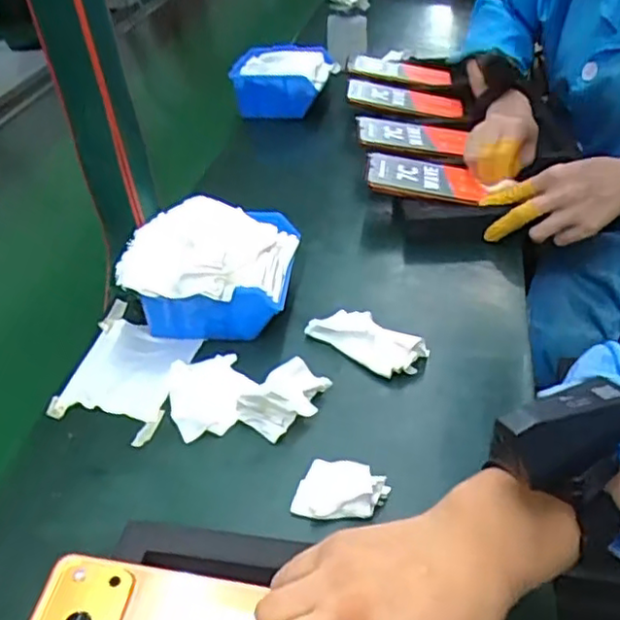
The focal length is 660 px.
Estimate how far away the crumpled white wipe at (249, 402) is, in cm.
52.2
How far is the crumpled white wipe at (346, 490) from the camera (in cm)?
45.3
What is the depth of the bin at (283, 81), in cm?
94.5
